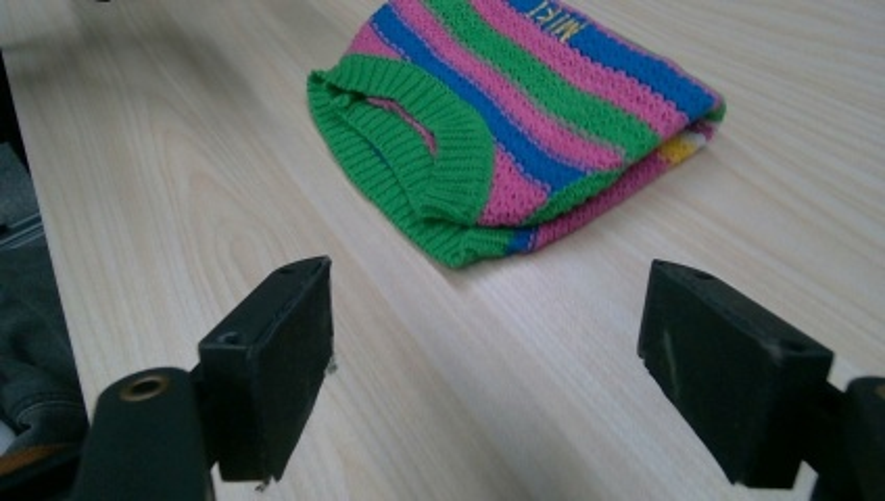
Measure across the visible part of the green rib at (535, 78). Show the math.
True size ≈ 1.5 cm
Edges: (527, 92), (546, 64)
Apparent size = sqrt((546 - 527)^2 + (92 - 64)^2) = 34 px
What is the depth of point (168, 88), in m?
0.26
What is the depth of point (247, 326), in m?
0.07
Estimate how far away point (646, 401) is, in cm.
13.9
